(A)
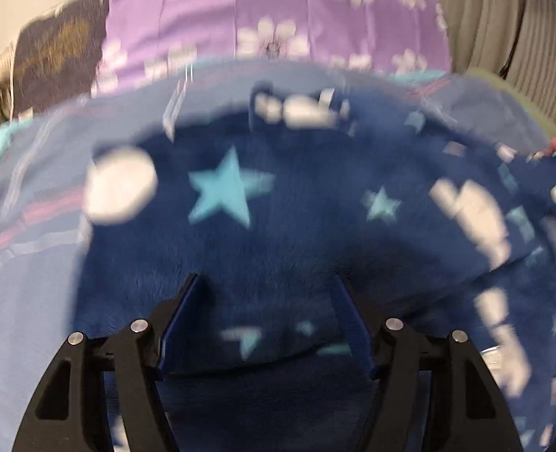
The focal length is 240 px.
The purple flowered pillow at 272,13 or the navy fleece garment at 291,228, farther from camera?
The purple flowered pillow is deeper.

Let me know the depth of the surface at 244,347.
Maybe 10 cm.

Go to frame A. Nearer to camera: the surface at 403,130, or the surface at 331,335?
The surface at 331,335 sits closer.

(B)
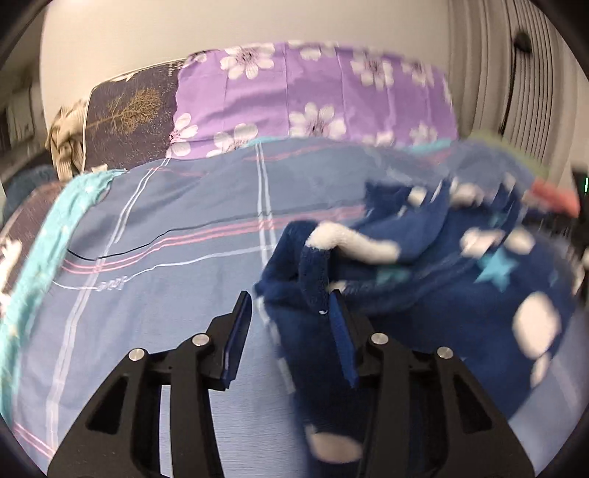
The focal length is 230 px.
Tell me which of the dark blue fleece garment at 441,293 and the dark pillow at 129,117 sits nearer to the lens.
The dark blue fleece garment, I think.

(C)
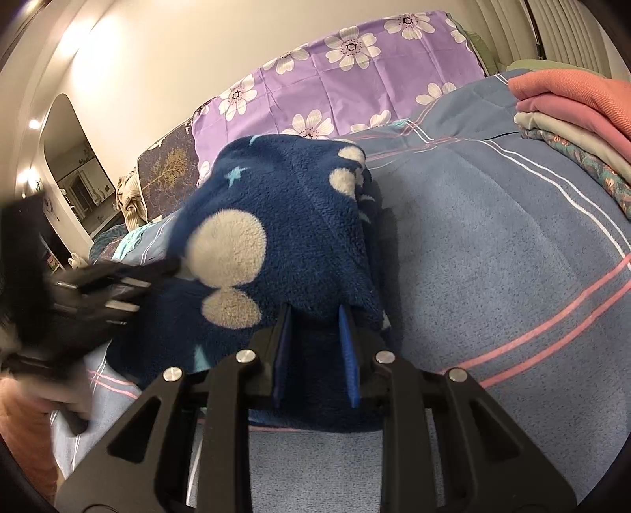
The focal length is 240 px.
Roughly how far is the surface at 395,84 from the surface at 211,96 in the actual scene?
Somewhere around 95 cm.

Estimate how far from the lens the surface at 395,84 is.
Maybe 78 cm.

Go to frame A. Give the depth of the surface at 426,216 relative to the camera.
About 15 cm.

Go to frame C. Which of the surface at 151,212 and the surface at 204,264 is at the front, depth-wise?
The nearer one is the surface at 204,264.

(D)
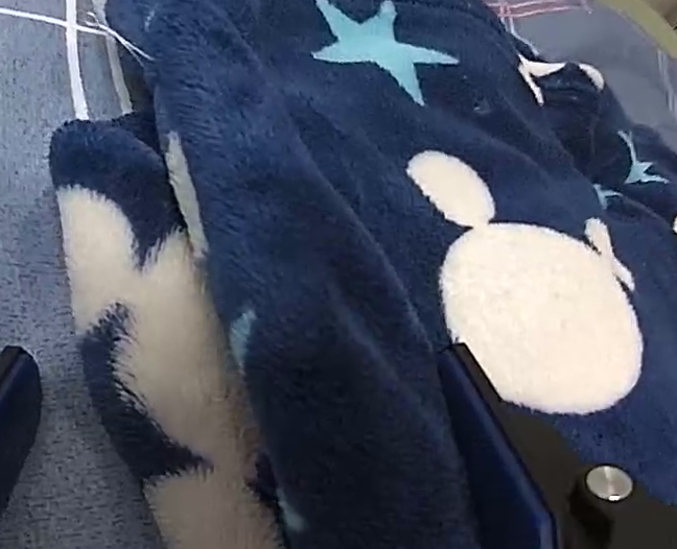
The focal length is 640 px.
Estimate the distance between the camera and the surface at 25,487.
It's roughly 10 cm from the lens.

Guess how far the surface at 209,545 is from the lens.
Roughly 10 cm.

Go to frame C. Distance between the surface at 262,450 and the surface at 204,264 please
roughly 11 cm

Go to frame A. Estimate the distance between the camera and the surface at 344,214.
It's 14 cm away.

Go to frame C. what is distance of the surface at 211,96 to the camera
It's 104 cm away.

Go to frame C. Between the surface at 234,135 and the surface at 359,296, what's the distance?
Straight line: 115 cm.

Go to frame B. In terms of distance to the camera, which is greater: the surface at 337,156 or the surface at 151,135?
The surface at 151,135, I'd say.

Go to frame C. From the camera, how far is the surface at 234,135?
101 cm from the camera.

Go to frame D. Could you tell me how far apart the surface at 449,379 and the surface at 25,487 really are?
That's roughly 8 cm.

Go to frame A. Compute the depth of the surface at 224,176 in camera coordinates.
Maybe 15 cm.

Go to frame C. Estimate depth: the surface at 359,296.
Around 10 cm.

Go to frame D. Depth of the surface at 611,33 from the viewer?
Somewhere near 88 cm.

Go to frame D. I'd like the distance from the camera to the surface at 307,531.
About 9 cm.

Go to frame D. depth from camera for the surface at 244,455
That's 11 cm.

